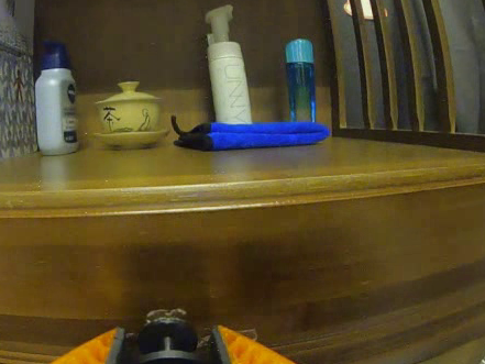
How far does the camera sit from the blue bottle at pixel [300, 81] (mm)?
422 millimetres
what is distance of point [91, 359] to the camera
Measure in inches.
4.2 inches
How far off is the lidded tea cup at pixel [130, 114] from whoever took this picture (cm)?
35.1 centimetres
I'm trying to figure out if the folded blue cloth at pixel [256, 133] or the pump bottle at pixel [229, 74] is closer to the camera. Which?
the folded blue cloth
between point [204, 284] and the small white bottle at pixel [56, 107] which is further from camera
the small white bottle at pixel [56, 107]
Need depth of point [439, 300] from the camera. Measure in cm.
19.2 centimetres
